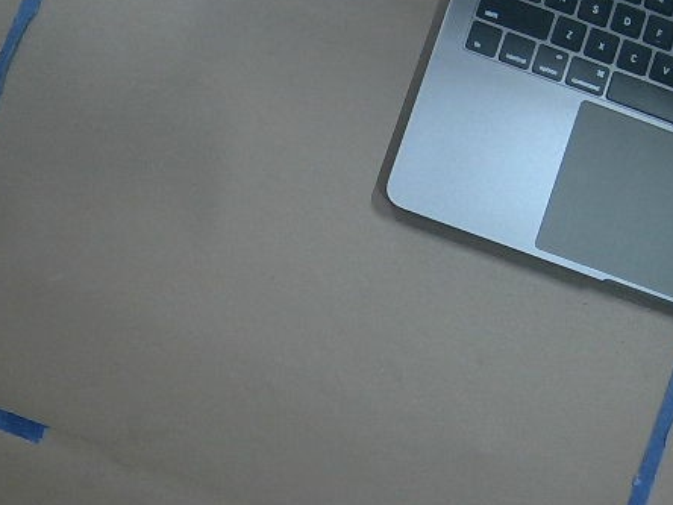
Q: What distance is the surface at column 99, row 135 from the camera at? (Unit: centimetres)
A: around 36.6 centimetres
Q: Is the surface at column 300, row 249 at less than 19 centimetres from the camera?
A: nope
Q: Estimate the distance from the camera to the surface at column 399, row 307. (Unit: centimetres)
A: around 37.8 centimetres
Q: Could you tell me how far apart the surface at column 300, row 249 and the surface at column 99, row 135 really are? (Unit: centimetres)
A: around 12.2 centimetres
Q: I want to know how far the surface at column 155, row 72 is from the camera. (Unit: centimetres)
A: around 37.1 centimetres
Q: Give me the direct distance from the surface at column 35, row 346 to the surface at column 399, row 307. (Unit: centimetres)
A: around 19.0 centimetres
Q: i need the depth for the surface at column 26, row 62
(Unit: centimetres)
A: around 36.3 centimetres
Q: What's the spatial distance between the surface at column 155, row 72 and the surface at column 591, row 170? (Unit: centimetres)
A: around 24.2 centimetres
